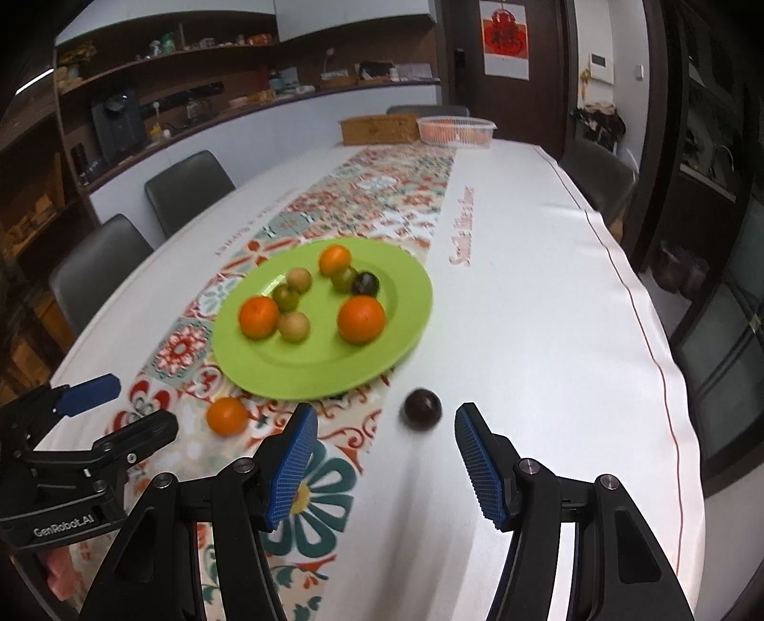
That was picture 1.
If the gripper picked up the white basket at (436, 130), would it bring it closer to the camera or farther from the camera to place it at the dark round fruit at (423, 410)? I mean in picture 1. closer
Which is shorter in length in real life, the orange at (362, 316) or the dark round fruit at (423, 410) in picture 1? the dark round fruit
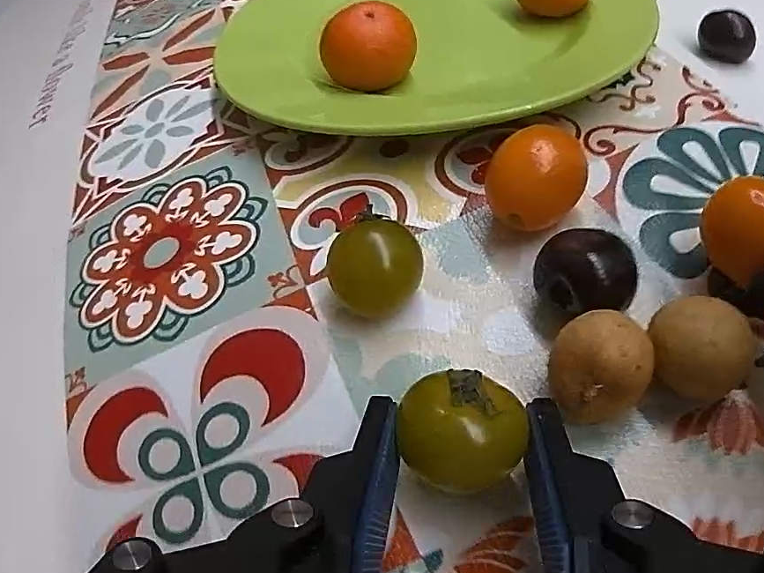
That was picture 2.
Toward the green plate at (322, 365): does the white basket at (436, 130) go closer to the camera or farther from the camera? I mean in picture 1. closer
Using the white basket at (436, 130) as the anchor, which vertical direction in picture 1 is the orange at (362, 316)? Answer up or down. down
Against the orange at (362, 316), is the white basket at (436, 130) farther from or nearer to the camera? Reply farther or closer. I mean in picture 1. farther
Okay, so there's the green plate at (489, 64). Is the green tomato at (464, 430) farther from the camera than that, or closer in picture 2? closer
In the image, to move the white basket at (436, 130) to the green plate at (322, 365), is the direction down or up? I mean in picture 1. down
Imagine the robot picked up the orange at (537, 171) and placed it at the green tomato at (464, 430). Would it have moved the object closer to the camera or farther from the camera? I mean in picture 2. closer
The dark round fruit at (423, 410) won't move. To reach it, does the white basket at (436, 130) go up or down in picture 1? down
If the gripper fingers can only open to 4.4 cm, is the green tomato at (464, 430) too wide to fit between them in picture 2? no
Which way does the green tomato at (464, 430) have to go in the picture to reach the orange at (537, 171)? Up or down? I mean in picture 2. up
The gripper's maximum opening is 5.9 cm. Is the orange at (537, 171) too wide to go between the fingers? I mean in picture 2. no
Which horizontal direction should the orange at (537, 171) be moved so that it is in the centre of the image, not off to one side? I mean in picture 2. left
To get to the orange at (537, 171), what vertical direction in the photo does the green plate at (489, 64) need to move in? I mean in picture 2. down
